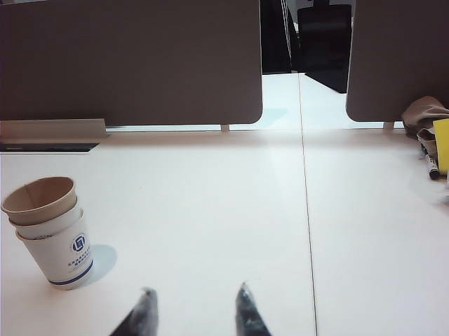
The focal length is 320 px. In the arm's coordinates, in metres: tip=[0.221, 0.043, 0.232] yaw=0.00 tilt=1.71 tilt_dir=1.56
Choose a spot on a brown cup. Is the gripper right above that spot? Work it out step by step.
Brown cup: at (19, 204)
Spot straight below the gripper: below the picture
Offset right in the picture ~ -0.246 m
Offset up in the picture ~ 0.246 m
Picture right, in the arm's axes = (cos(yaw), sin(yaw)) = (cos(0.00), sin(0.00)) = (1.000, 0.000)
Picture up, in the arm's axes = (-sin(yaw), cos(yaw)) = (0.000, 1.000)
Move = offset right * picture right + offset up * picture up = -0.246 * (1.000, 0.000) + 0.246 * (0.000, 1.000) = (-0.246, 0.246) m
Target = tip + move = (0.221, 0.043) + (-0.246, 0.246) = (-0.025, 0.289) m
Length of the move = sqrt((-0.246)**2 + 0.246**2) = 0.348 m
Lined up (within 0.02 m)? 0.348 >= 0.02, so no
